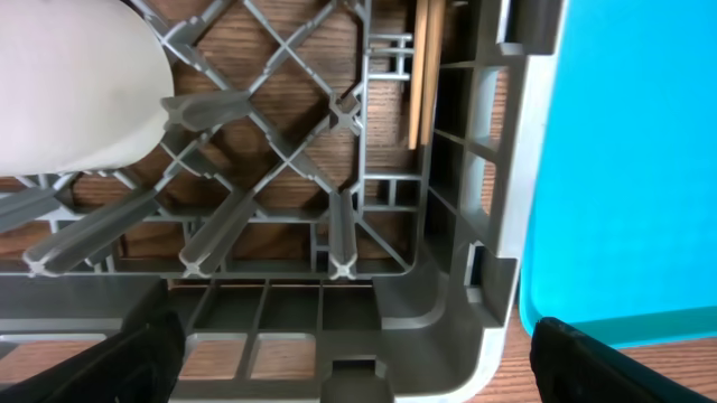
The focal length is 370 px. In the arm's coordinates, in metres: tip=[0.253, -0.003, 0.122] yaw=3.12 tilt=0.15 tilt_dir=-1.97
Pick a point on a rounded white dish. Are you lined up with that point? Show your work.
Rounded white dish: pixel (67, 90)
Going straight down, the gripper lands at: (350, 262)
Offset right in the image ≈ -0.086 m
Offset up in the image ≈ 0.059 m
Image right, in the arm's axes = (cos(yaw), sin(yaw)) = (cos(3.12), sin(3.12)) = (-1.000, 0.022)
Image up, in the arm's axes = (-sin(yaw), cos(yaw)) = (-0.022, -1.000)
Move = offset right × image right + offset up × image up = -0.086 × (-1.000, 0.022) + 0.059 × (-0.022, -1.000) = (0.085, -0.061) m
Target = tip + move = (0.253, -0.003) + (0.085, -0.061) = (0.338, -0.064) m
Length of the move = √(0.085² + (-0.061)²) = 0.105 m
Lined up (within 0.02 m)? 0.105 ≥ 0.02, so no
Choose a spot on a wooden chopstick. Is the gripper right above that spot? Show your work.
Wooden chopstick: pixel (418, 73)
Going straight down, the gripper lands at: (350, 262)
Offset right in the image ≈ 0.034 m
Offset up in the image ≈ 0.067 m
Image right, in the arm's axes = (cos(yaw), sin(yaw)) = (cos(3.12), sin(3.12)) = (-1.000, 0.022)
Image up, in the arm's axes = (-sin(yaw), cos(yaw)) = (-0.022, -1.000)
Move = offset right × image right + offset up × image up = 0.034 × (-1.000, 0.022) + 0.067 × (-0.022, -1.000) = (-0.035, -0.066) m
Target = tip + move = (0.253, -0.003) + (-0.035, -0.066) = (0.218, -0.069) m
Length of the move = √((-0.035)² + (-0.066)²) = 0.075 m
Lined up (within 0.02 m)? 0.075 ≥ 0.02, so no
